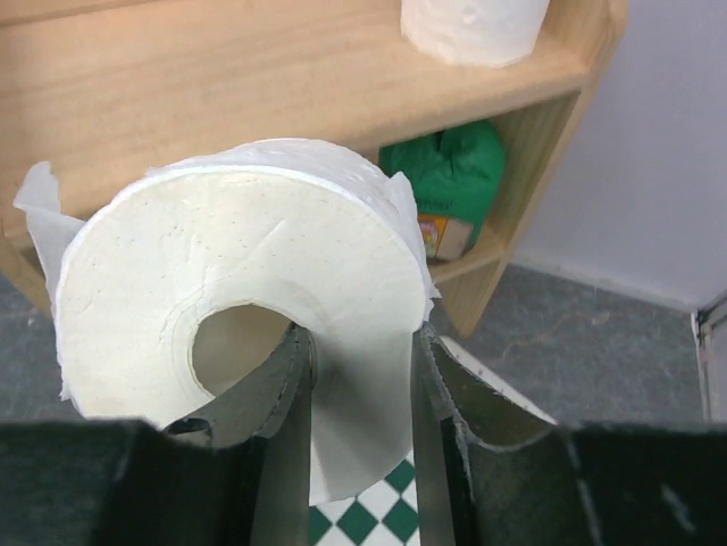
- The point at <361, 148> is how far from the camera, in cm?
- Roughly 30.3 centimeters from the viewpoint.
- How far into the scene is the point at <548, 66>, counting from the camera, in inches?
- It's 13.3 inches away.
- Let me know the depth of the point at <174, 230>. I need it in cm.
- Depth: 12.7 centimeters.
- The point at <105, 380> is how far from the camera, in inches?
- 5.6 inches.
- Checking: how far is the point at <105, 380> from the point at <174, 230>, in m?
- Estimated: 0.052 meters.
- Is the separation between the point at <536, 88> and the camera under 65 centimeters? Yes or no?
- yes
